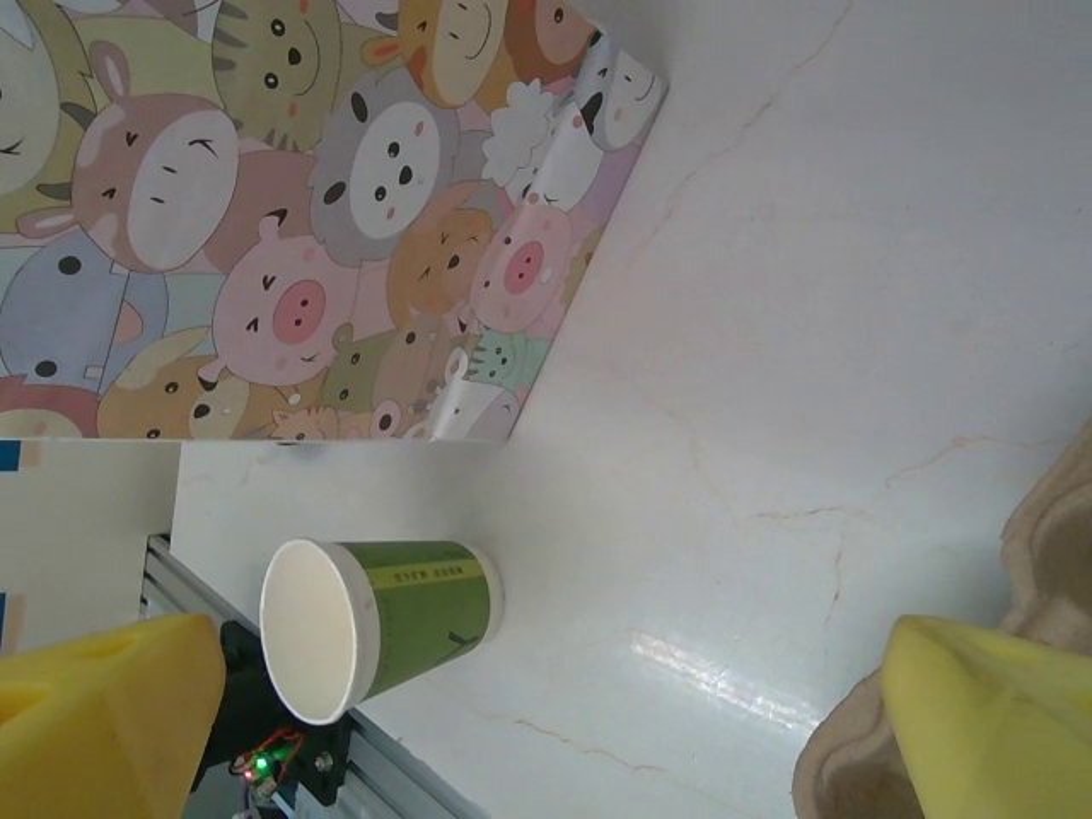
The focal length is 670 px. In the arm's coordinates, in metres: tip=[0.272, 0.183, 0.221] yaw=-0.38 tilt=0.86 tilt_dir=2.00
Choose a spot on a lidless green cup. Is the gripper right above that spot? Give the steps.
Lidless green cup: at (384, 623)
Spot straight below the gripper: (906, 534)
Offset right in the image ≈ -0.202 m
Offset up in the image ≈ -0.048 m
Image right, in the arm's axes = (cos(yaw), sin(yaw)) = (cos(-0.38), sin(-0.38)) = (0.929, -0.371)
Image up, in the arm's axes = (-sin(yaw), cos(yaw)) = (0.371, 0.929)
Move = offset right * image right + offset up * image up = -0.202 * (0.929, -0.371) + (-0.048) * (0.371, 0.929) = (-0.205, 0.030) m
New position = tip + move = (0.272, 0.183) + (-0.205, 0.030) = (0.067, 0.213) m
Length of the move = sqrt((-0.205)^2 + 0.030^2) = 0.207 m
Lined up (within 0.02 m)? 0.207 >= 0.02, so no
